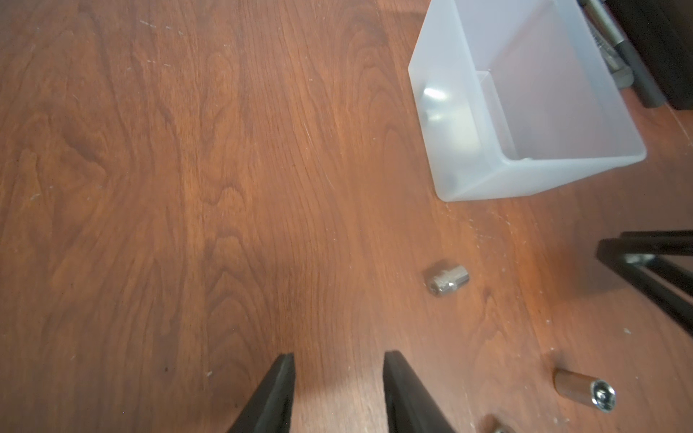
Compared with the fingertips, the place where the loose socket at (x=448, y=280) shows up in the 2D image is higher.
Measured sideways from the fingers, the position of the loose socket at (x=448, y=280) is 7 centimeters to the right.
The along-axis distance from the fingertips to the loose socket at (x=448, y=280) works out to 7 centimeters.
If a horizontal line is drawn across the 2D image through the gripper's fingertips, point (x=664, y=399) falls below it.
